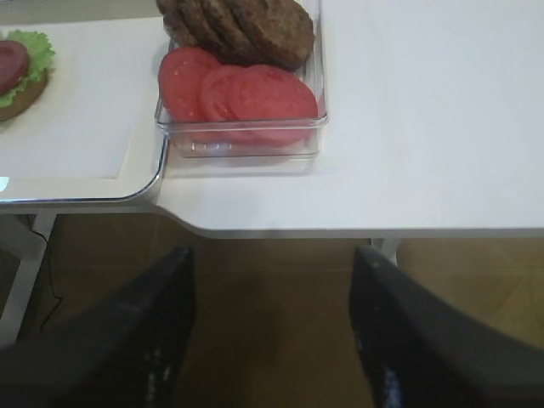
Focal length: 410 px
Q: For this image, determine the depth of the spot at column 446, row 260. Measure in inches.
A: around 44.0 inches
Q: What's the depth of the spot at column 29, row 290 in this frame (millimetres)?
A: around 1143 millimetres
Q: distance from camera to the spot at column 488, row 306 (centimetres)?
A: around 105.0 centimetres
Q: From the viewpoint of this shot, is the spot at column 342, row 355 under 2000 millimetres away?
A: yes
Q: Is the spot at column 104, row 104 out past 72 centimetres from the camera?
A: no
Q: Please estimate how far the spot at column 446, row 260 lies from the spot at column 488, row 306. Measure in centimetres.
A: around 14.5 centimetres
